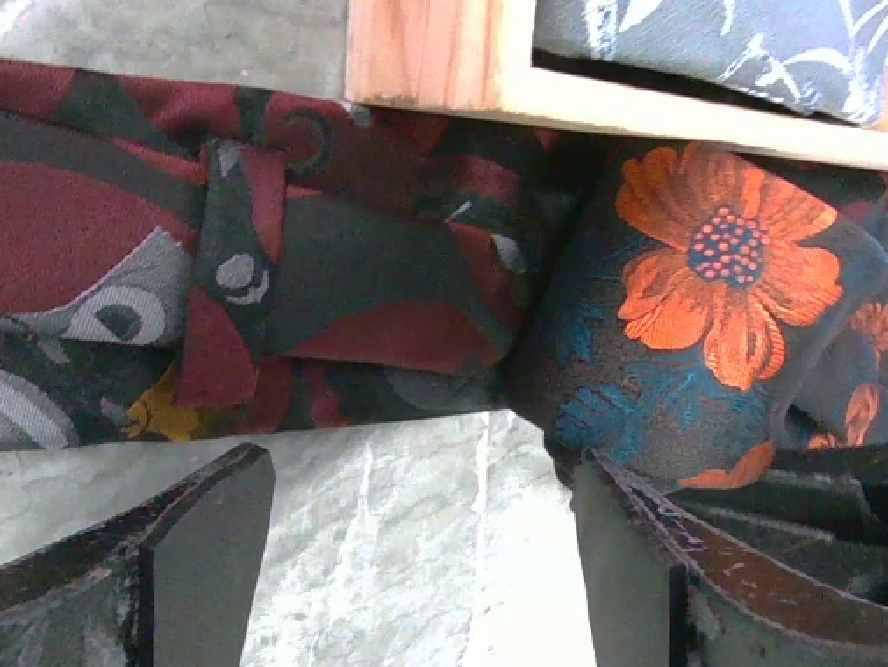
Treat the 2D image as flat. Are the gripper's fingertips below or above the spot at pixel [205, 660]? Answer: In the 2D image, the gripper's fingertips are above the spot at pixel [205, 660].
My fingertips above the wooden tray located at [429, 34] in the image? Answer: No.
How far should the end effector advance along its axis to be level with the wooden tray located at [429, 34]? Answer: Something like 3.7 centimeters.
